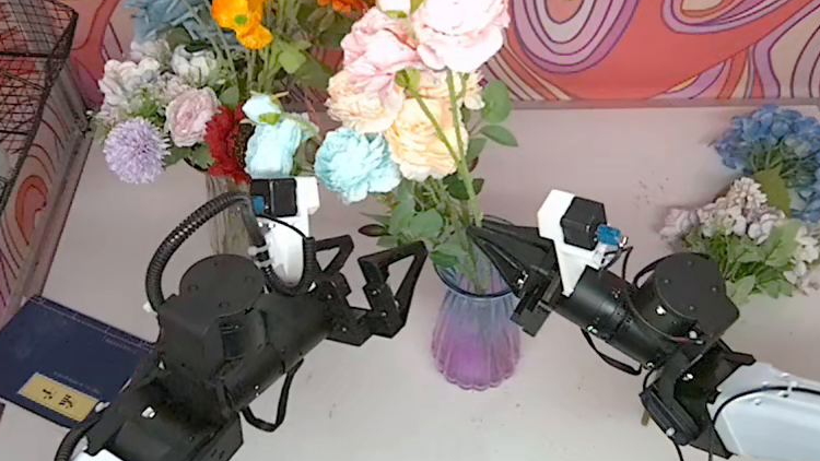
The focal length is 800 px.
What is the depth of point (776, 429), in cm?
58.7
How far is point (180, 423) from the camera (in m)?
0.552
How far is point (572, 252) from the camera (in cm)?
65.0
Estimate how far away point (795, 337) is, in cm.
99.3
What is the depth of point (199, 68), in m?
0.825
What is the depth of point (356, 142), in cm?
67.6
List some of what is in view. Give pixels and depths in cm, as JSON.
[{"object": "orange poppy stem", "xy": [239, 11], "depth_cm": 72.3}]
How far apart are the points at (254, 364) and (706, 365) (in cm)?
37.5
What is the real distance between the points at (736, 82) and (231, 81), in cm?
82.9
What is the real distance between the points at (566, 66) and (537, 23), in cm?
9.4
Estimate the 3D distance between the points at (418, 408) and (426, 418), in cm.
1.6
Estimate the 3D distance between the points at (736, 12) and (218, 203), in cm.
92.3
